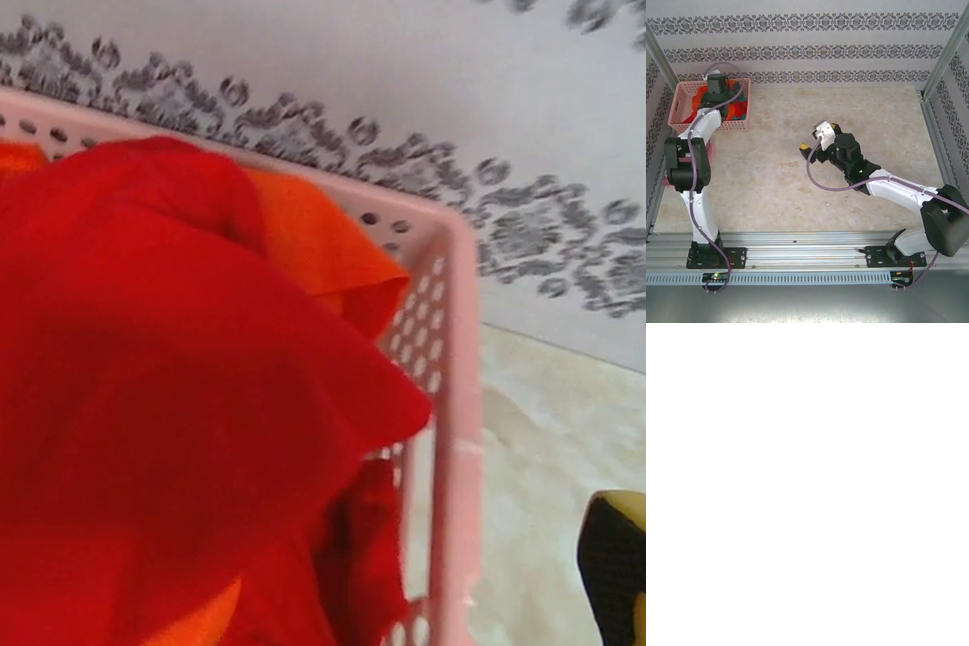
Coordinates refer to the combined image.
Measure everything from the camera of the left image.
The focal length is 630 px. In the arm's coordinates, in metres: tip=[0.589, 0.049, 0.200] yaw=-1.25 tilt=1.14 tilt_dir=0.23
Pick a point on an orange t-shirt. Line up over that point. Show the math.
Orange t-shirt: pixel (315, 243)
Where the gripper would land: (197, 631)
Offset right in the picture ≈ 0.029 m
Offset up in the picture ≈ 0.119 m
Picture right, in the arm's axes = (cos(yaw), sin(yaw)) = (cos(-1.25), sin(-1.25)) = (0.315, -0.949)
Picture up, in the arm's axes = (-sin(yaw), cos(yaw)) = (0.949, 0.315)
Move = offset right · picture right + offset up · picture up = 0.029 · (0.315, -0.949) + 0.119 · (0.949, 0.315) = (0.122, 0.010) m
Goal = tip + move = (0.589, 0.049) + (0.122, 0.010) = (0.711, 0.059) m
Distance to move = √(0.122² + 0.010²) = 0.122 m
Lined up to begin with (within 0.02 m)? 0.122 ≥ 0.02, so no
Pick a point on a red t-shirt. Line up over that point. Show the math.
Red t-shirt: pixel (132, 381)
Where the gripper would land: (197, 631)
Offset right in the picture ≈ -0.025 m
Offset up in the picture ≈ 0.051 m
Picture right, in the arm's axes = (cos(yaw), sin(yaw)) = (cos(-1.25), sin(-1.25)) = (0.315, -0.949)
Picture up, in the arm's axes = (-sin(yaw), cos(yaw)) = (0.949, 0.315)
Move = offset right · picture right + offset up · picture up = -0.025 · (0.315, -0.949) + 0.051 · (0.949, 0.315) = (0.041, 0.040) m
Goal = tip + move = (0.589, 0.049) + (0.041, 0.040) = (0.630, 0.089) m
Distance to move = √(0.041² + 0.040²) = 0.057 m
Lined up to begin with (within 0.02 m)? 0.057 ≥ 0.02, so no
